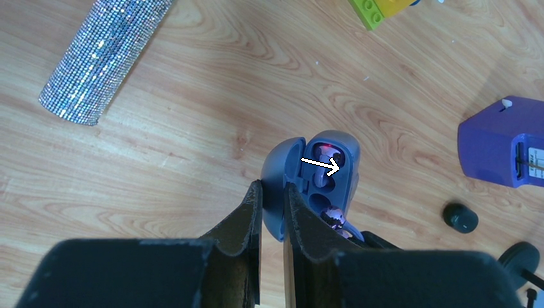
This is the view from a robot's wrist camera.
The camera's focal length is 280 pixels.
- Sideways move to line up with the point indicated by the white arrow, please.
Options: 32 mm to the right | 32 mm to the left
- 32 mm to the right
